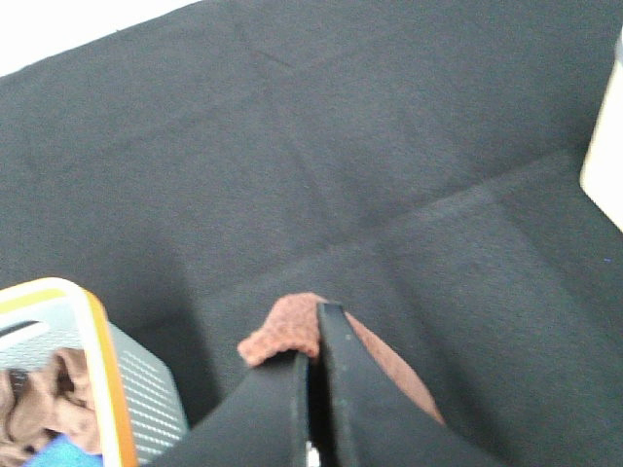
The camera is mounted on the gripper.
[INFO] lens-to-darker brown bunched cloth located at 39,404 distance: 495 millimeters
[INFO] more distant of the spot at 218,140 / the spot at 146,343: the spot at 218,140
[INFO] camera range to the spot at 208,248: 646 millimeters
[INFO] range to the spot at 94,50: 942 millimeters
